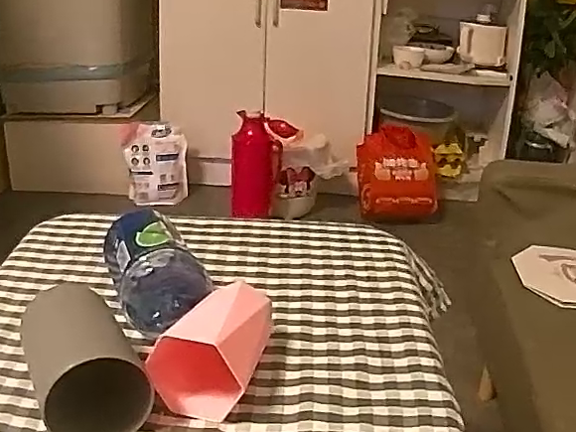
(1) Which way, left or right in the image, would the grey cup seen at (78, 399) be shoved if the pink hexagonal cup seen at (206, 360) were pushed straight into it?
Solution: left
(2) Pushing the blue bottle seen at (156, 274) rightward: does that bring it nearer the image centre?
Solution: yes
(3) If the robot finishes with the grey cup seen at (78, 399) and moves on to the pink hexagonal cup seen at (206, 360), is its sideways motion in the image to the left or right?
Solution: right
